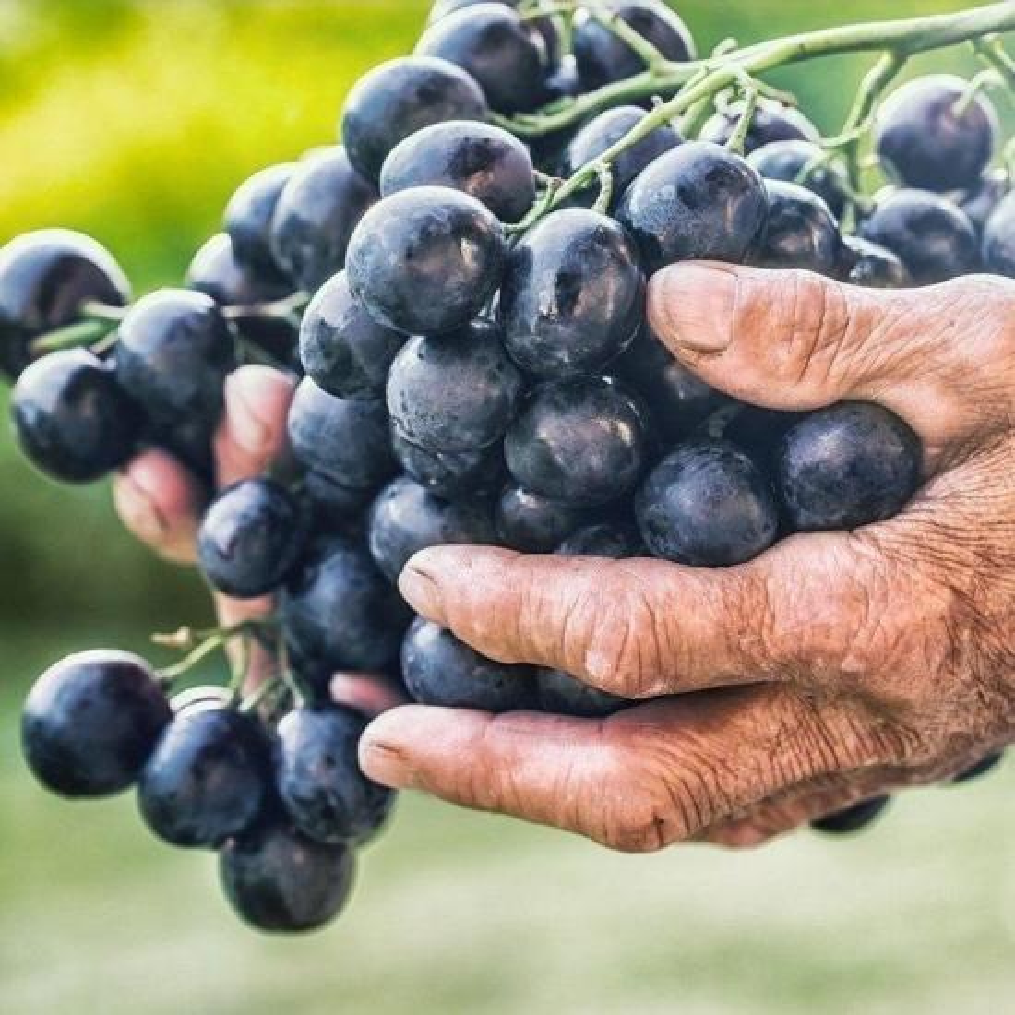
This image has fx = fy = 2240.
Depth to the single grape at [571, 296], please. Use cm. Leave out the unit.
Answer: 33.3
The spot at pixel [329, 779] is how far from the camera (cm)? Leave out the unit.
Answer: 39.9
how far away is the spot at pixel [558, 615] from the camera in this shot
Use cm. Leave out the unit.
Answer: 35.8
